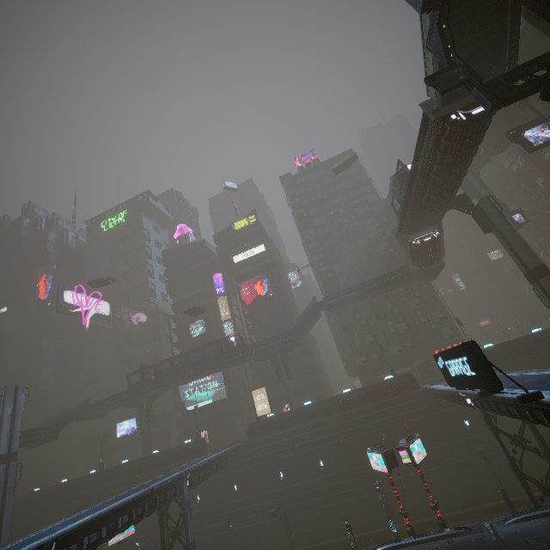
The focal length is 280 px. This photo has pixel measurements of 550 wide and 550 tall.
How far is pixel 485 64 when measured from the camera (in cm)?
1764

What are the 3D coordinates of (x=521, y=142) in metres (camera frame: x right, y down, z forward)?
(25.45, -13.72, 28.42)

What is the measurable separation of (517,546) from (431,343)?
25338 millimetres

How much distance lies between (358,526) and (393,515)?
13.8 feet

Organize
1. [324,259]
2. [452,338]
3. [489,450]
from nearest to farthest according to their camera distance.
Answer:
[489,450] → [452,338] → [324,259]

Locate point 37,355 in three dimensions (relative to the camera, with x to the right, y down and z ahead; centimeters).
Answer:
(-6156, 2082, 7125)

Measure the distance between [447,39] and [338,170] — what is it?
2969cm

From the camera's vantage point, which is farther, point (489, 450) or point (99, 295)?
point (99, 295)

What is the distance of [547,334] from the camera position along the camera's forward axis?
32844mm

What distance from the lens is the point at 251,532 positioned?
3422cm

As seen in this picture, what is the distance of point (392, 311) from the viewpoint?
4909 cm

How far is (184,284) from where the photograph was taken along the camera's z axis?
6356cm

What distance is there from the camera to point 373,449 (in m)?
23.9

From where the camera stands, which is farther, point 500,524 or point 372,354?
point 372,354

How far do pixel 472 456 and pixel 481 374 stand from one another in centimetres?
2797

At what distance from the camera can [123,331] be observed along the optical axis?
229 ft

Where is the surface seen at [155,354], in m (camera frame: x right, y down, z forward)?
(-28.40, 18.97, 65.62)

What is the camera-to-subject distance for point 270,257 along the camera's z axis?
2395 inches

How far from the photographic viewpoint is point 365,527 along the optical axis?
3138 centimetres

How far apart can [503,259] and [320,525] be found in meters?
79.5

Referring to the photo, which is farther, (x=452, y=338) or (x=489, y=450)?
(x=452, y=338)

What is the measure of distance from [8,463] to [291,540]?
3506 cm

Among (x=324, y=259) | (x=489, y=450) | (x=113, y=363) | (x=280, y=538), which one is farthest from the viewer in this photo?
(x=113, y=363)
